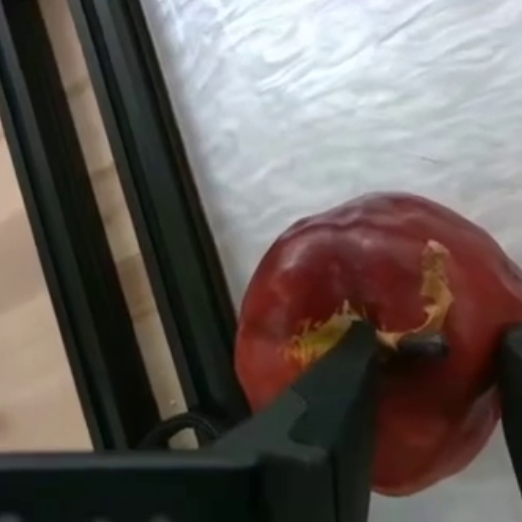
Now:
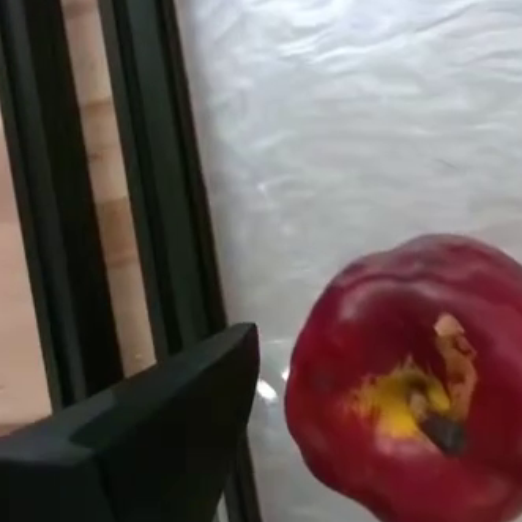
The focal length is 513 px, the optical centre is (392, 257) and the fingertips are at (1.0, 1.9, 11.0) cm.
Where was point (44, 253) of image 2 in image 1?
[73, 315]
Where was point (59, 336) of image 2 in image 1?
[95, 393]
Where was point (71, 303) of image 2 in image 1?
[102, 359]
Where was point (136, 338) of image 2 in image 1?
[167, 384]
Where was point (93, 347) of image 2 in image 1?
[127, 398]
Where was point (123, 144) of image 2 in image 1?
[128, 201]
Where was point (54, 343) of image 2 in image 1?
[92, 399]
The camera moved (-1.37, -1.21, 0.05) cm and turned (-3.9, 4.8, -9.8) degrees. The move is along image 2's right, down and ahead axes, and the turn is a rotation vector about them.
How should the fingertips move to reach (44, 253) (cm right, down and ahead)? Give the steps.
Match in image 1: (73, 315)
Lens distortion: small
Corrected for the turn = (73, 315) rotated by (3.9, -4.8, 9.8) degrees = (8, 220)
Shift in x = 8 - 44 = -36 px
Pixels from centre = 8 - 392 = -384 px
Depth = (focal length * move right - pixels from centre * move ahead) / shift = (513 * (-1.37) - (-384) * 0.05) / (-36) = (-702.81 - (-19.2)) / (-36) = -683.61 / (-36) = 19.0 cm
Right of the camera = (x - centre x) * depth / focal length = (44 - 392) * 19.0 / 513 = -12.9 cm
Down from the camera = (y - centre y) * depth / focal length = (253 - 257) * 19.0 / 513 = -0.1 cm
From the fingertips = (right, down, depth) - fingertips = (-12.9, -0.1, 19.0) - (1.0, 1.9, 11.0) = (-13.9, -2.0, 8.0) cm
Between the fingers? no
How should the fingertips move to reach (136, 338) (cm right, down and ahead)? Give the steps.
Match in image 1: (167, 384)
Lens distortion: small
Corrected for the turn = (167, 384) rotated by (3.9, -4.8, 9.8) degrees = (101, 307)
Shift in x = 101 - 136 = -35 px
Pixels from centre = 101 - 392 = -291 px
Depth = (focal length * move right - pixels from centre * move ahead) / shift = (513 * (-1.37) - (-291) * 0.05) / (-35) = (-702.81 - (-14.55)) / (-35) = -688.26 / (-35) = 19.7 cm
Right of the camera = (x - centre x) * depth / focal length = (136 - 392) * 19.7 / 513 = -9.8 cm
Down from the camera = (y - centre y) * depth / focal length = (338 - 257) * 19.7 / 513 = 3.1 cm
From the fingertips = (right, down, depth) - fingertips = (-9.8, 3.1, 19.7) - (1.0, 1.9, 11.0) = (-10.8, 1.2, 8.7) cm
Between the fingers? no
